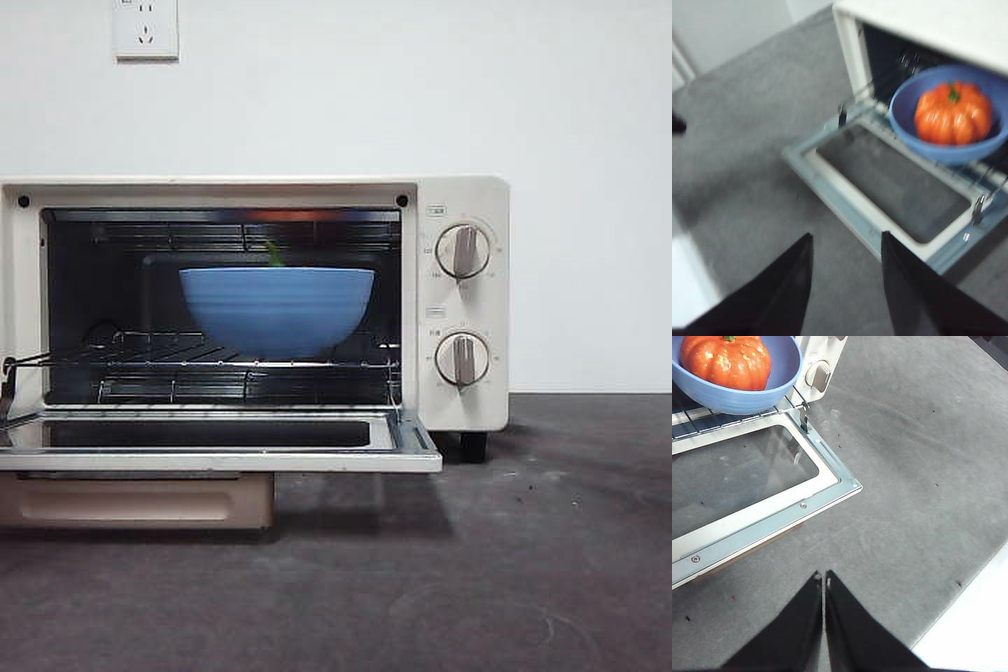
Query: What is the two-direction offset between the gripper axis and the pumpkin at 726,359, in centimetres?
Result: Left: 9.1 centimetres, then up: 9.3 centimetres.
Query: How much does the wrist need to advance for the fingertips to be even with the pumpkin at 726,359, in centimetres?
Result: 21.7 centimetres.
